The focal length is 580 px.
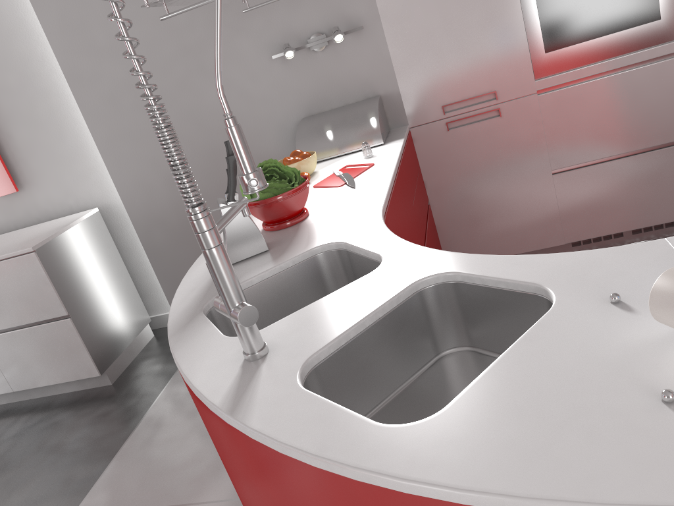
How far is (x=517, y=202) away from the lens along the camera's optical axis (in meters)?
2.89

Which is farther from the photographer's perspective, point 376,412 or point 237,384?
point 376,412

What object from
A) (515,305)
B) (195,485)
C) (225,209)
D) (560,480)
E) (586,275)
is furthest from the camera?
(195,485)

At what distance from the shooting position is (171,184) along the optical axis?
10.4 ft

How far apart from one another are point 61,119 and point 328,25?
5.60 ft

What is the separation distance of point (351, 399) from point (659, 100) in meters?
2.25

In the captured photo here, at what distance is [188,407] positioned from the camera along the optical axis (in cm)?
279

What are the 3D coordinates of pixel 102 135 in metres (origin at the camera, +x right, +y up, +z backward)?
(-1.26, 0.63, -3.13)

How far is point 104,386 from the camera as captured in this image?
129 inches

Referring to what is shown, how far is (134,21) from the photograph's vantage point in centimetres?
286

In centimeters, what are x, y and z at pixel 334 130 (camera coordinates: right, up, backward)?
(-1, 55, -264)

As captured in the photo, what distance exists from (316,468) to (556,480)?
32cm

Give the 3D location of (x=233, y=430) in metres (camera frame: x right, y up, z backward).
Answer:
(-0.17, -0.29, -0.97)

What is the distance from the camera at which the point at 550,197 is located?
9.35ft

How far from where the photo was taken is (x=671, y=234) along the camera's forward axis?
2870 mm

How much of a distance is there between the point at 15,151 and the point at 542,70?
299cm

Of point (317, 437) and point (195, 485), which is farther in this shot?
point (195, 485)

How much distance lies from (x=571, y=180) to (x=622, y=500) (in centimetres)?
244

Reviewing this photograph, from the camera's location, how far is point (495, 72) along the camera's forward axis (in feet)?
8.74

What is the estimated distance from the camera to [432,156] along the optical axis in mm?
2869

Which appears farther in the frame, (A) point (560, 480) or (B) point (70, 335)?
(B) point (70, 335)

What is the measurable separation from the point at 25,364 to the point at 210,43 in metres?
2.03

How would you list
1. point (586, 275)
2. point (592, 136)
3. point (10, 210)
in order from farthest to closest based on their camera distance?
1. point (10, 210)
2. point (592, 136)
3. point (586, 275)
